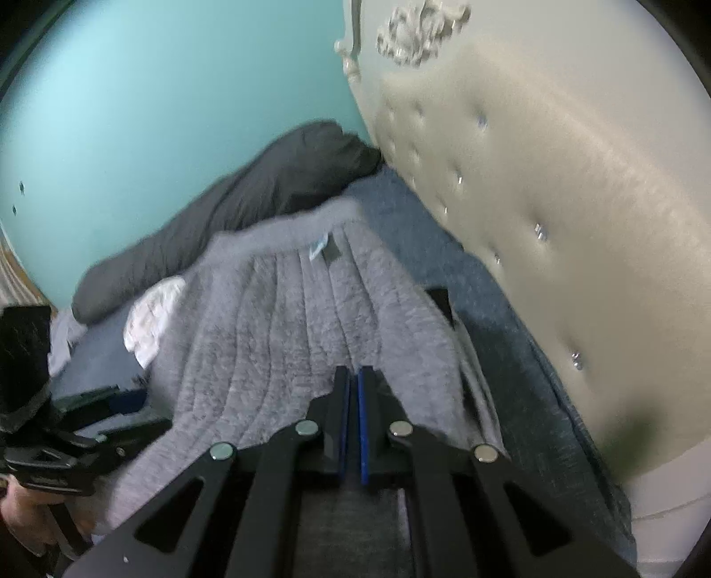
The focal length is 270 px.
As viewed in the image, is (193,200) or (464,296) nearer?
(464,296)

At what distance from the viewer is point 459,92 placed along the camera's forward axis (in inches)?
9.77

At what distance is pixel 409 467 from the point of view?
6.1 centimetres

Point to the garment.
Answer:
(289, 334)

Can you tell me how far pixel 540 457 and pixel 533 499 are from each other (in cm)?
23.2

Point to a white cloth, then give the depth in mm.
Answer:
(151,316), 785 mm

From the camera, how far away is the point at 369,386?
9.8 centimetres

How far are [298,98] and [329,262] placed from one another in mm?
1100

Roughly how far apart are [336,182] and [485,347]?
724 mm

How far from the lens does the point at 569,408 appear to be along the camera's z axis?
0.688 feet

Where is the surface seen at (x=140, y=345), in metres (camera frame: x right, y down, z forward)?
(-0.711, 0.137, 0.703)

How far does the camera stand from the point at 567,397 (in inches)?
8.76

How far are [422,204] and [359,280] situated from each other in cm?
56.4

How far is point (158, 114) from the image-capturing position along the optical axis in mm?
765

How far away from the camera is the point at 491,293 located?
1.256 ft

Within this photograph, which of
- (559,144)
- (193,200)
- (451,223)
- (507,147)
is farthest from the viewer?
(193,200)

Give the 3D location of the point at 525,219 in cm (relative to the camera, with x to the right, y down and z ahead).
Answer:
(19.0, -9.4, 24.8)

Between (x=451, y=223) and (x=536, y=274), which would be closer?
(x=536, y=274)

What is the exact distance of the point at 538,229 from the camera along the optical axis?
0.755 ft
